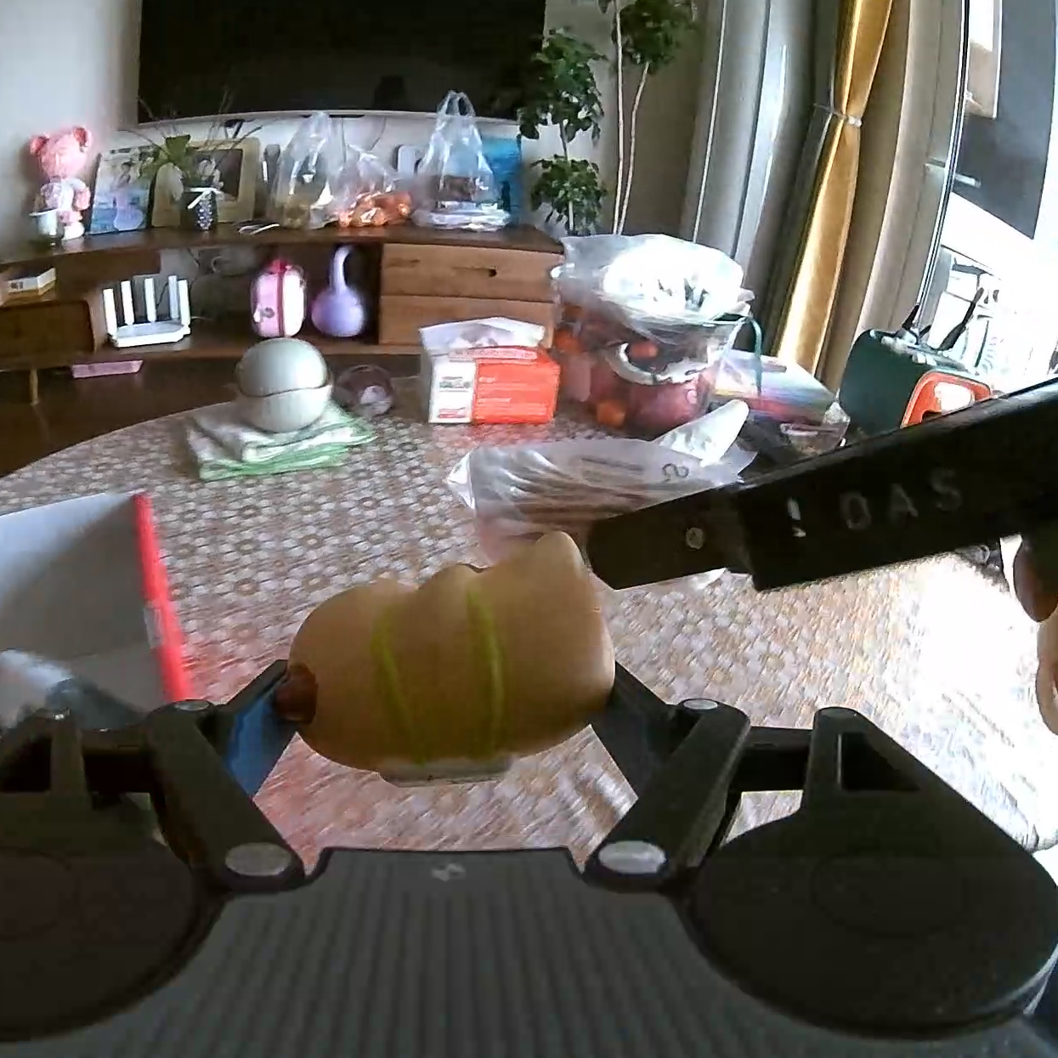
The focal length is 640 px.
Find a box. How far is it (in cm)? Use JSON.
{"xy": [468, 384], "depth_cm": 61.9}
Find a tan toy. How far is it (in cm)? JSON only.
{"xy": [468, 672], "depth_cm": 11.5}
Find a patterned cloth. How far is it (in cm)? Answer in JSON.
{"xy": [926, 649], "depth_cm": 40.6}
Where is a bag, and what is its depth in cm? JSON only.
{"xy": [313, 158], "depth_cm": 149.2}
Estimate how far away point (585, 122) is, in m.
1.52
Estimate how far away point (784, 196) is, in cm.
147.4
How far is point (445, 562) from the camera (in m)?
0.46
